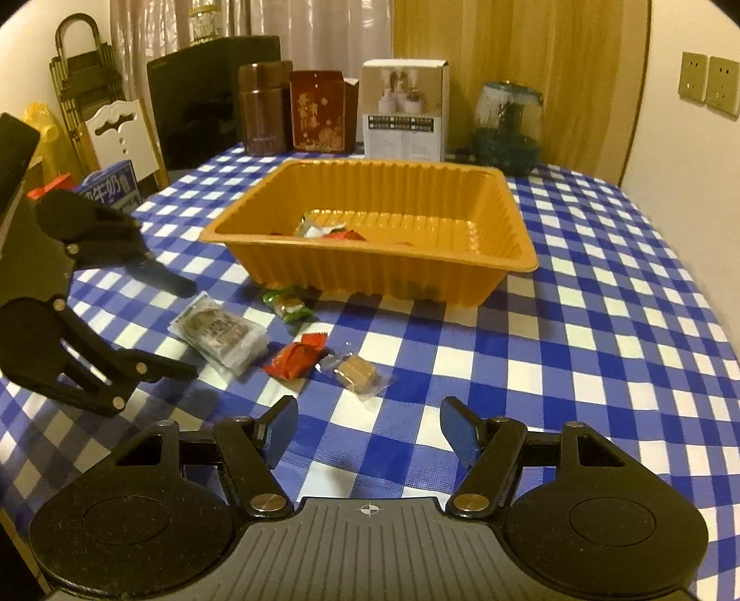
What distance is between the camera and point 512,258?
251mm

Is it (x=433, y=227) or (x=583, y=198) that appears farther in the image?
(x=583, y=198)

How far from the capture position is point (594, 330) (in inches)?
10.47

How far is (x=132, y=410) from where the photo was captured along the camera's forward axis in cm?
20.9

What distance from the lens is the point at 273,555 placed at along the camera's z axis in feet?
0.143

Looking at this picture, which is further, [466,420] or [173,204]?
[173,204]

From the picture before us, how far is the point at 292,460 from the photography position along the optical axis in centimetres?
19.1

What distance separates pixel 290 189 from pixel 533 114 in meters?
0.410

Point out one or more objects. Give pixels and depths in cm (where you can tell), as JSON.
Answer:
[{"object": "white box", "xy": [404, 110], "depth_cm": 48.5}, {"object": "red candy", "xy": [296, 358], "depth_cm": 23.2}, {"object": "clear snack packet", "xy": [217, 333]}, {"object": "red box", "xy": [319, 110], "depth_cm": 54.5}, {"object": "brown canister", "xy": [263, 108], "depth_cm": 54.6}, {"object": "white chair", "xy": [123, 138], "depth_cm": 104.2}]

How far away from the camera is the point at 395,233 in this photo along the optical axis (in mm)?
383

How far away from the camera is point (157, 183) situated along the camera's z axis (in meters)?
1.348

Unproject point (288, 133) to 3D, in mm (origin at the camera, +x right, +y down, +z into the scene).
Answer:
(-159, -368, 606)

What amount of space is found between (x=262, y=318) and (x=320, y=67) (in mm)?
1484

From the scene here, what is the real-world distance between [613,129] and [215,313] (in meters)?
0.763

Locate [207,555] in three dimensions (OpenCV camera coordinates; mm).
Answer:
(-25, 37, 40)

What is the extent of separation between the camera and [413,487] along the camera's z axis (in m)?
0.178

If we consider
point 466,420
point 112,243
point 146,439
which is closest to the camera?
point 146,439

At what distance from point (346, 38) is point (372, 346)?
1.543m
